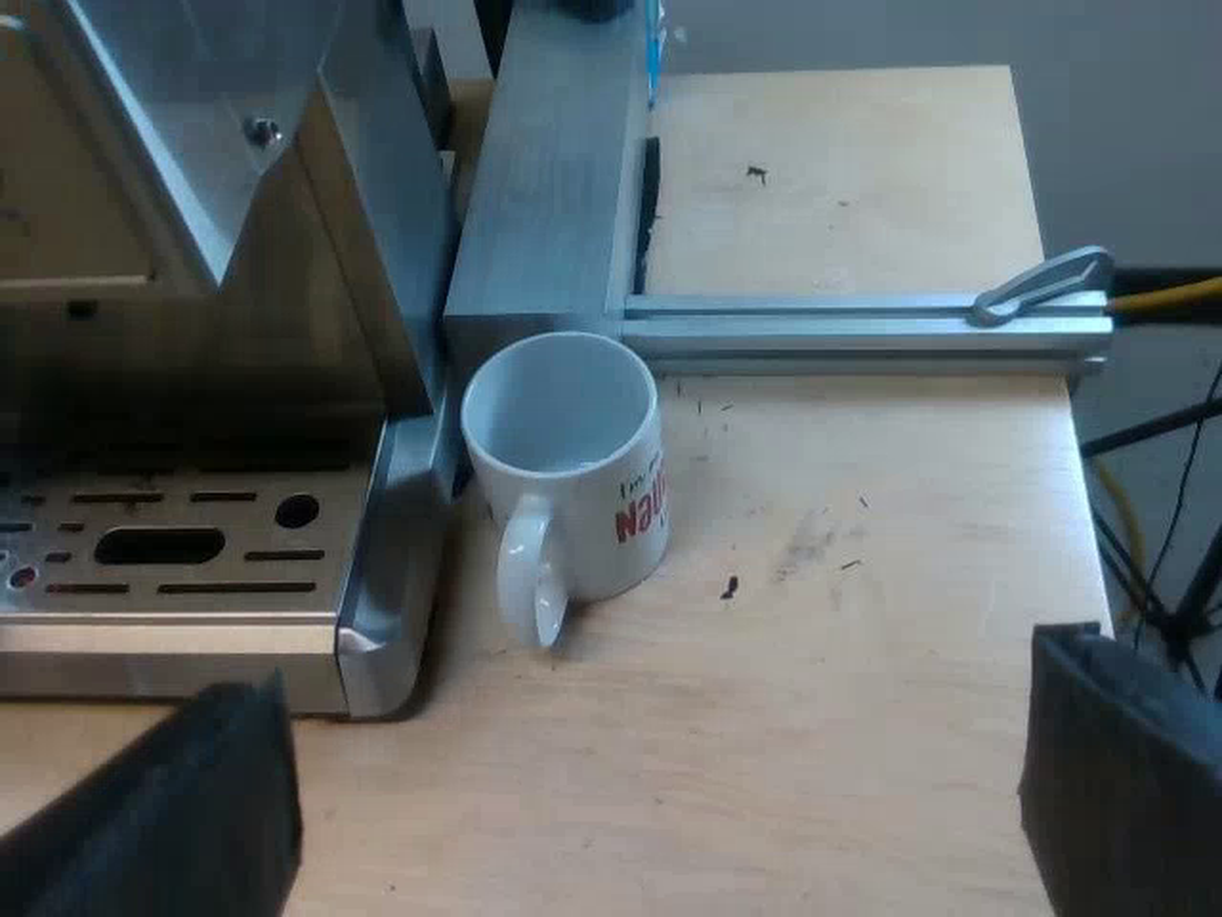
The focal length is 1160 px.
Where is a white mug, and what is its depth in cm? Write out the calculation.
Position in the image: (562, 428)
Edge pixels: (543, 334), (599, 598)
Span in the image = √((599 - 543)² + (598 - 334)²) = 270 px
Real span ≈ 12.0 cm
Depth = focal length × real span / span in the image = 1160 × 12.0 / 270 = 51.6 cm
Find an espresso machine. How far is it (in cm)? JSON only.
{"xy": [231, 234], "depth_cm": 35.2}
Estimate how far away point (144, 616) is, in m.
0.481
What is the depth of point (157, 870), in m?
0.079
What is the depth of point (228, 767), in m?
0.090
